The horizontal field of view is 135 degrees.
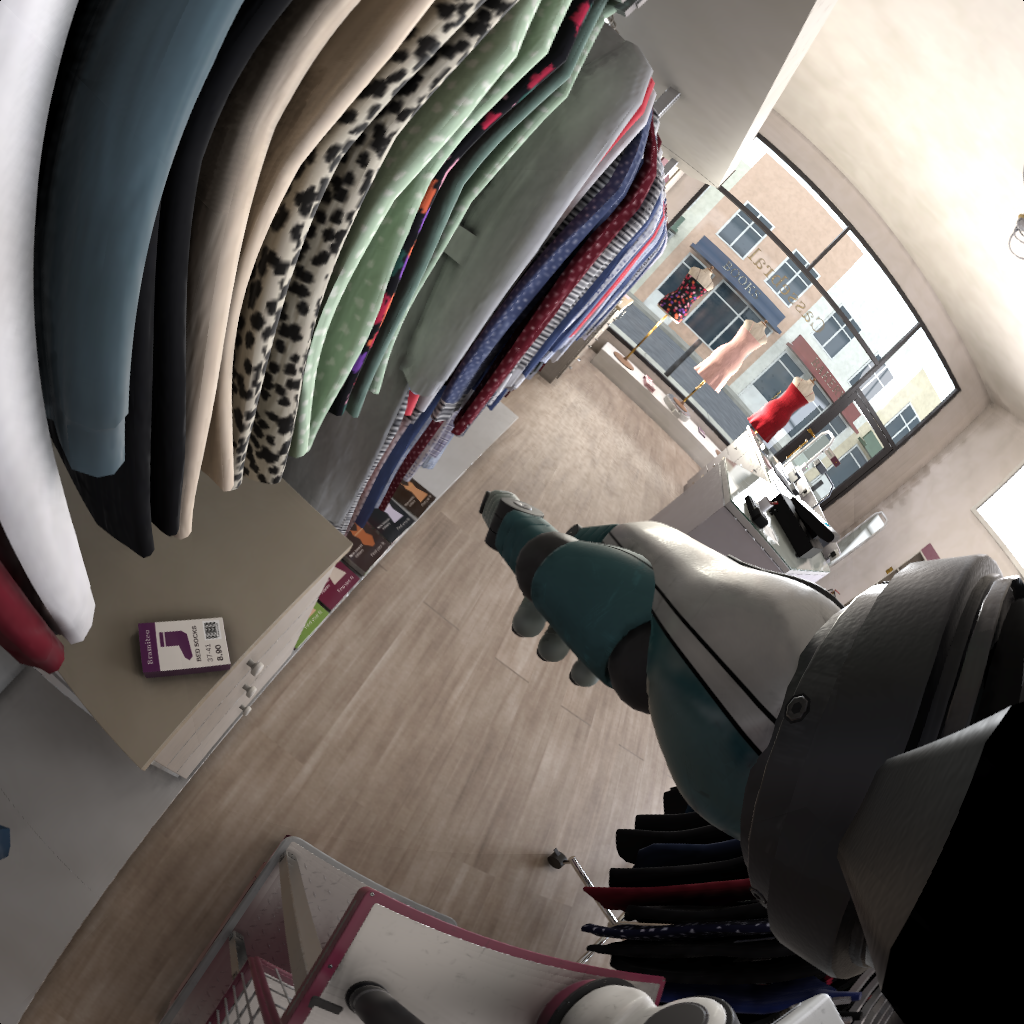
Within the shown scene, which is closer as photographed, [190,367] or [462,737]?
[190,367]

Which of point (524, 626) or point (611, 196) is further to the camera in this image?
point (611, 196)

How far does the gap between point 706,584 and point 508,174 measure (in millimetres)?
559

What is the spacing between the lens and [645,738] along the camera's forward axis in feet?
6.006

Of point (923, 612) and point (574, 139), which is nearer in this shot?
point (923, 612)

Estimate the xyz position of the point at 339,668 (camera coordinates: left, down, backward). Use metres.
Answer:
(0.556, 0.505, -1.270)

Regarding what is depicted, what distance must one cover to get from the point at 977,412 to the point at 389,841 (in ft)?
24.294

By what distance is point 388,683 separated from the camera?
134.0 centimetres

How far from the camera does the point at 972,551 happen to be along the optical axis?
275.5 centimetres

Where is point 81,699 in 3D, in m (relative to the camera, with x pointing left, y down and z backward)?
(0.562, 0.245, -0.330)

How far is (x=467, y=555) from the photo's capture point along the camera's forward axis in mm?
1905

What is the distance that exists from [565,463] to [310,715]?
2.250 meters

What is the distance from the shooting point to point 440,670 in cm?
148.6

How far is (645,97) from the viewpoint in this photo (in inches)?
13.72

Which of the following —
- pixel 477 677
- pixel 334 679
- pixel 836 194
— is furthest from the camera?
pixel 836 194

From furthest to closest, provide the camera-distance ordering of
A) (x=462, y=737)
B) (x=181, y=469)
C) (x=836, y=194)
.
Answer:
1. (x=836, y=194)
2. (x=462, y=737)
3. (x=181, y=469)

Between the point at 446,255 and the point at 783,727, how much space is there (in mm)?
617

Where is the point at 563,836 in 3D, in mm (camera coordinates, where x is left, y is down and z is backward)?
(-191, 1204, -1300)

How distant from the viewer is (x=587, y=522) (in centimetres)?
263.8

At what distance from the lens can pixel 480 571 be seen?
1893mm

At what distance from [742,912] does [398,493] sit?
1.754m

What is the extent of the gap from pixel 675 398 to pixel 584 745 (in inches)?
169.18

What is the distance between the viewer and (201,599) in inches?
20.82
